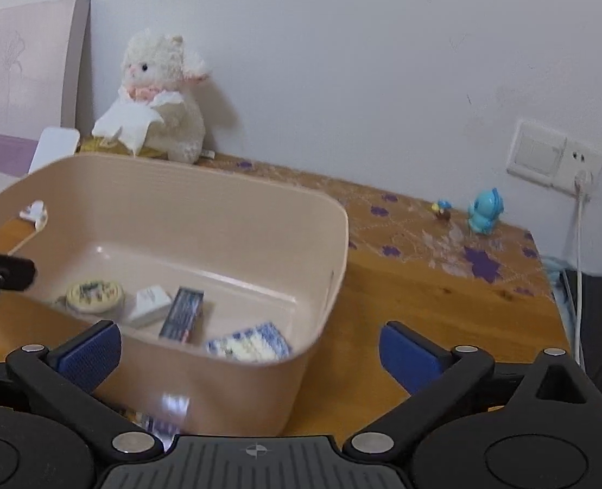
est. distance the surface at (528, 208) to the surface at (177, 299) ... 21.8in
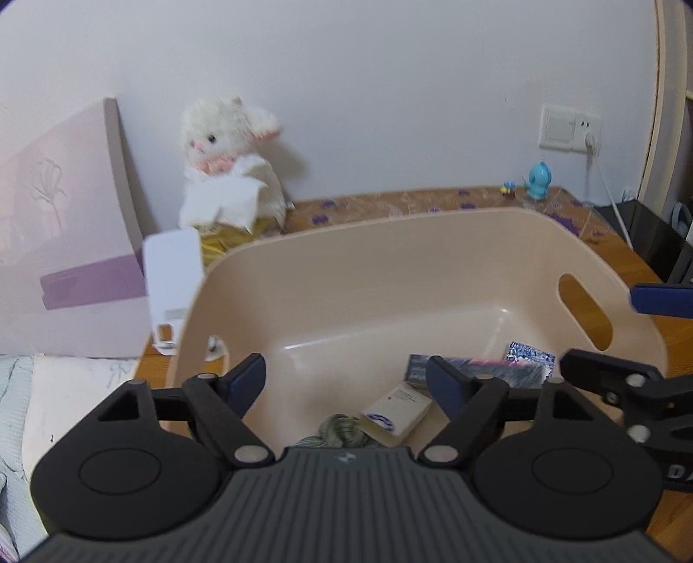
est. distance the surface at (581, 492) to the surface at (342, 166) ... 21.1in
